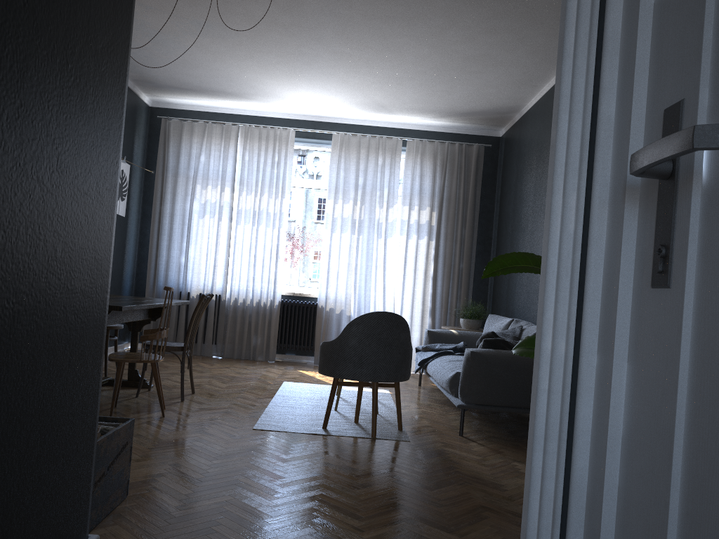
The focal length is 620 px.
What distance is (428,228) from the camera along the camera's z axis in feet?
24.4

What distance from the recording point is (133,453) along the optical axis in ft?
10.5

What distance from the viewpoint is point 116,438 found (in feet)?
7.82

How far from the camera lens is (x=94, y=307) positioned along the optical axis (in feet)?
6.19

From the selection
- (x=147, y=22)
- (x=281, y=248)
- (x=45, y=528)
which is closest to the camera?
(x=45, y=528)

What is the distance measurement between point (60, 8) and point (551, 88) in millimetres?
5040

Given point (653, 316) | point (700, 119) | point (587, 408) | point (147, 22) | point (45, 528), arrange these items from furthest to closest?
1. point (147, 22)
2. point (45, 528)
3. point (587, 408)
4. point (653, 316)
5. point (700, 119)

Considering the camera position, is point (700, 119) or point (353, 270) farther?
point (353, 270)

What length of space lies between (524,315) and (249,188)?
11.5 feet

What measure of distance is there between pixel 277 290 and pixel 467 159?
2764 millimetres

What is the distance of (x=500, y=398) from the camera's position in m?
4.16

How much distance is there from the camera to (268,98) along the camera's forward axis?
701cm

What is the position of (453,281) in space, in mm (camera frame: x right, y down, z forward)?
(1125, 19, 7415)

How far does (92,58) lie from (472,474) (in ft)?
8.74

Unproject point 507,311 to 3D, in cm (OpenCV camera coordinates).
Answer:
(159, 35, 668)

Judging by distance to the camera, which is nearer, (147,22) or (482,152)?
(147,22)

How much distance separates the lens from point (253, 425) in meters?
4.04

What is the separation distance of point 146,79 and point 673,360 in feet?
22.8

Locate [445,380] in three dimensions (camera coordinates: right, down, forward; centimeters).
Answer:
(64, 74, 460)

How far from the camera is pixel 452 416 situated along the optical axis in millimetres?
4892

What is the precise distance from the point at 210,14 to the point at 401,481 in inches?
151

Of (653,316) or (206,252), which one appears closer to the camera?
(653,316)

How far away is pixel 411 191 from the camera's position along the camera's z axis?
7.39m
